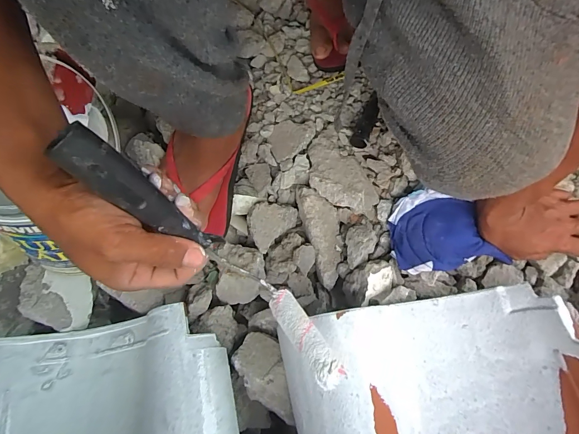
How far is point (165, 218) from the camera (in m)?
0.26
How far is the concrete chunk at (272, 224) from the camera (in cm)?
49.9
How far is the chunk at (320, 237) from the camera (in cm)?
47.6
